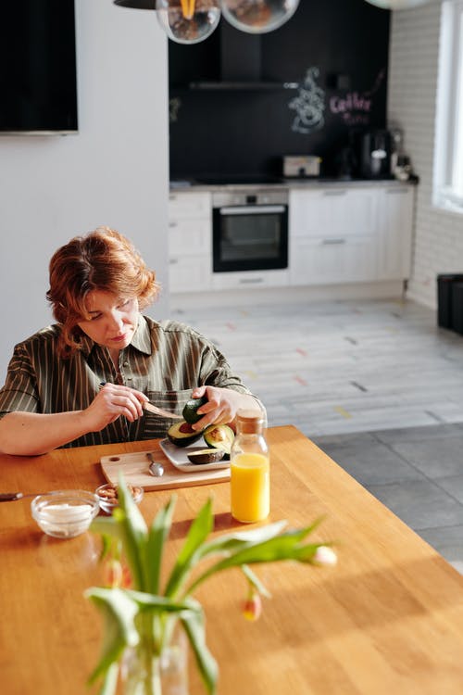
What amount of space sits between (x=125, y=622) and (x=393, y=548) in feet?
2.61

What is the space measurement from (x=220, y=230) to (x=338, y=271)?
103cm

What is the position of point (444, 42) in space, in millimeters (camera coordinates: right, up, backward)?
(1530, 2187, -6500)

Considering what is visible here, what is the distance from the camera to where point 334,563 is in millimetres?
1502

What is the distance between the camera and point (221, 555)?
1.53 m

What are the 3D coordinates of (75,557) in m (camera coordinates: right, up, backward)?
(-0.26, -0.36, -1.54)

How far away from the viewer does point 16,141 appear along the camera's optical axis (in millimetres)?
3562

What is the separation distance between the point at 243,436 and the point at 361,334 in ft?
14.6

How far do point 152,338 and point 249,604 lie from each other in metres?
1.19

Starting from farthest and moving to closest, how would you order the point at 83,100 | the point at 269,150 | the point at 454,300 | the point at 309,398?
1. the point at 269,150
2. the point at 454,300
3. the point at 309,398
4. the point at 83,100

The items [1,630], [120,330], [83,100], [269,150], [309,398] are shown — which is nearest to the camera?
[1,630]

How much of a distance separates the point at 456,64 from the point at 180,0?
5416mm

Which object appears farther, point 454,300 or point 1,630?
point 454,300

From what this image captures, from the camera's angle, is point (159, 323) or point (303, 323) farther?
point (303, 323)

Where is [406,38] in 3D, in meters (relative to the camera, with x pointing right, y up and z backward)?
(1.37, 2.41, -7.07)

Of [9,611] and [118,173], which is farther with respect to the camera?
[118,173]

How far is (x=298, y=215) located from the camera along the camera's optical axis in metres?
6.79

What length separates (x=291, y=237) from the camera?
22.4ft

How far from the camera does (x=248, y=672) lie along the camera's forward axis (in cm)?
122

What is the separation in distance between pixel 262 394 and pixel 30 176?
1786 mm

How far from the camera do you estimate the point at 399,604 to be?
1390 mm

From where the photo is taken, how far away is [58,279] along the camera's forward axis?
6.60 ft

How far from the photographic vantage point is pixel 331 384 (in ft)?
16.3
